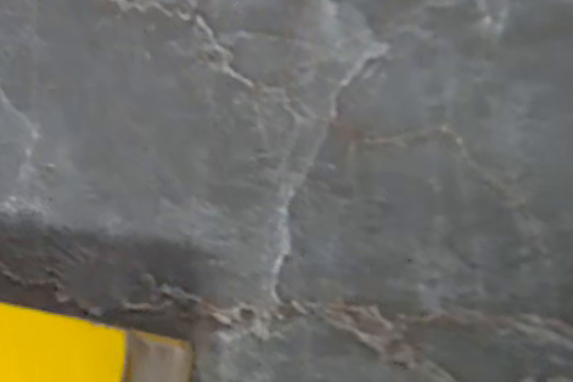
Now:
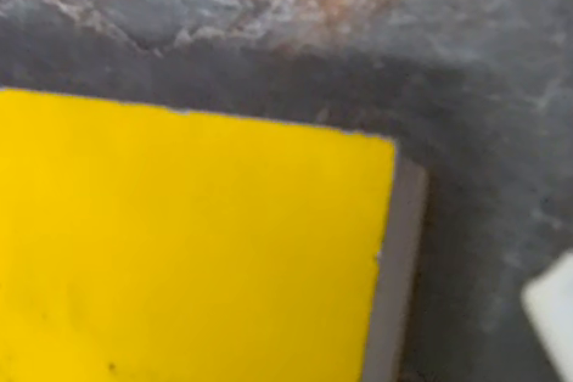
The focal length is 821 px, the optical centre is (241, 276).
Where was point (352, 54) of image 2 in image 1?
out of view
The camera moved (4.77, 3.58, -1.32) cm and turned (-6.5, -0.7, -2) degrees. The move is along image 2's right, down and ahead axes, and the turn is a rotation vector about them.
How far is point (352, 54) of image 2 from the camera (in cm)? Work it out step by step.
Match in image 1: out of view, so can't triangulate
Depth ~ 11.0 cm
